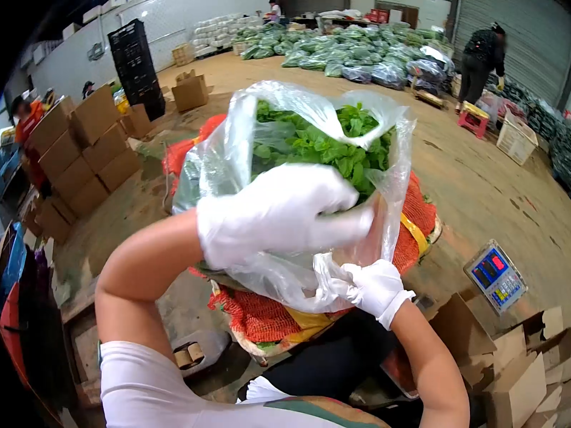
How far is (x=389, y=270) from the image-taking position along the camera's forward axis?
298 millimetres

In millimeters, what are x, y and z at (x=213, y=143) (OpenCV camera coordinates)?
(-133, -126, 367)

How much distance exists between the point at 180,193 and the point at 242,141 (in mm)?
143

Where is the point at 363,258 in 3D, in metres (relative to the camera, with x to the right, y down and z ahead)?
(0.142, 0.083, 0.381)

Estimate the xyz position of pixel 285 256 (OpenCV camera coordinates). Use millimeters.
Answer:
(0, 66, 332)

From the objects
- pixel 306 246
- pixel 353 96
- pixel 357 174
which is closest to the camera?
pixel 306 246

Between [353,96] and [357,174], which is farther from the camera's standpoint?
[353,96]

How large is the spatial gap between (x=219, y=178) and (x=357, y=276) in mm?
250

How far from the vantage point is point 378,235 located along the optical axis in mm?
398

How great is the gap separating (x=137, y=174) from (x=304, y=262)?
5.226 feet

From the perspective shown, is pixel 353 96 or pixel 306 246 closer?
pixel 306 246

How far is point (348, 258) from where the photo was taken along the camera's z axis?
0.385 meters

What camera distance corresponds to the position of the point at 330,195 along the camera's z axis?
0.184m

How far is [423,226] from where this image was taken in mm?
496

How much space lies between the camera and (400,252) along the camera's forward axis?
17.71 inches

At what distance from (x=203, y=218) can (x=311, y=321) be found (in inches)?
14.55

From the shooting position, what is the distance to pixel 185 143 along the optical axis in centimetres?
89.7

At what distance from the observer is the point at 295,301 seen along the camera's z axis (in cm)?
26.7

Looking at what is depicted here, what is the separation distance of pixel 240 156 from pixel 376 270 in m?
0.283

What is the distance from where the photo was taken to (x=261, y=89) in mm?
418

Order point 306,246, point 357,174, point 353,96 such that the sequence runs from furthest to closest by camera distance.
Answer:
point 353,96, point 357,174, point 306,246

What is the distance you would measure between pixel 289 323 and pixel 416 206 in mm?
436
